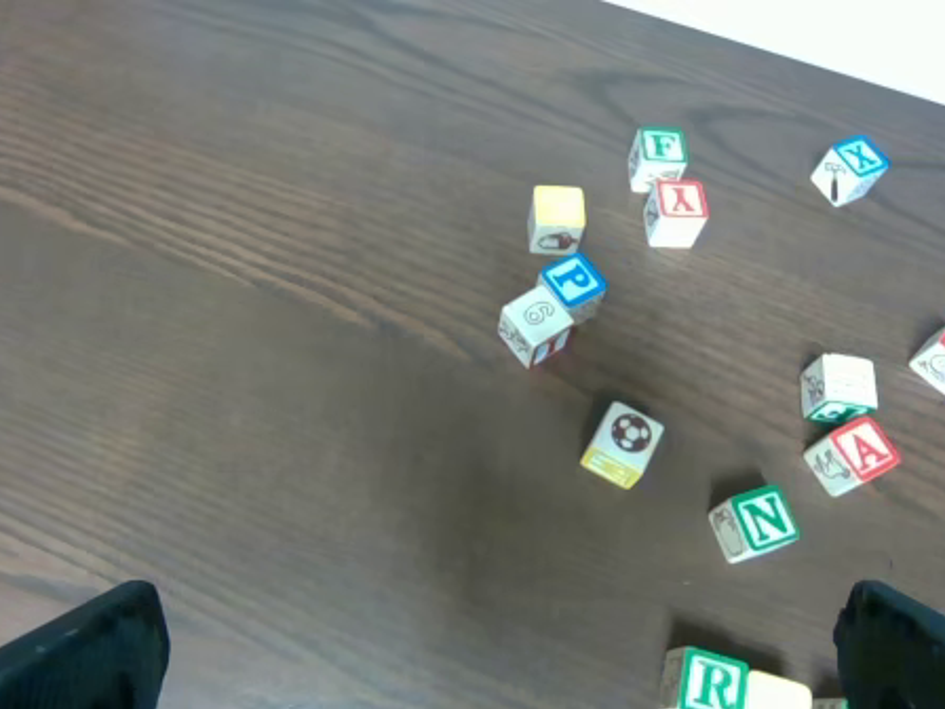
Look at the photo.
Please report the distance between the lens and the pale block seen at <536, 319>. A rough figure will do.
15 in
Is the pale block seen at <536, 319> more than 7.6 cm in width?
no
